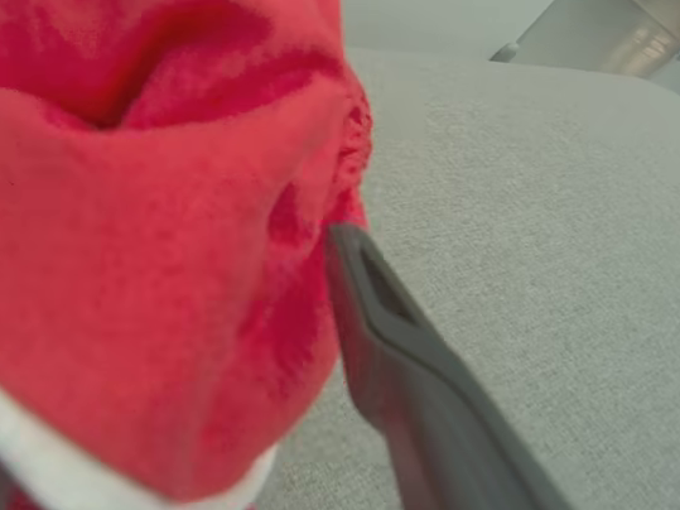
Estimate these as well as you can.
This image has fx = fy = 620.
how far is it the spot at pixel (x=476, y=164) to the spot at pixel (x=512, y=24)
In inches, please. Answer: The Euclidean distance from the spot at pixel (x=476, y=164) to the spot at pixel (x=512, y=24) measures 25.1 inches.
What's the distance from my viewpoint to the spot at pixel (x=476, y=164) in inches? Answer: Relative to the camera, the spot at pixel (x=476, y=164) sits at a depth of 13.8 inches.
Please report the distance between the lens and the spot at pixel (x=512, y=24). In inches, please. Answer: Measured from the camera, the spot at pixel (x=512, y=24) is 35.6 inches away.
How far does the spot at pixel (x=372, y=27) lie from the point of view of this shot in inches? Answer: The picture puts the spot at pixel (x=372, y=27) at a depth of 29.1 inches.
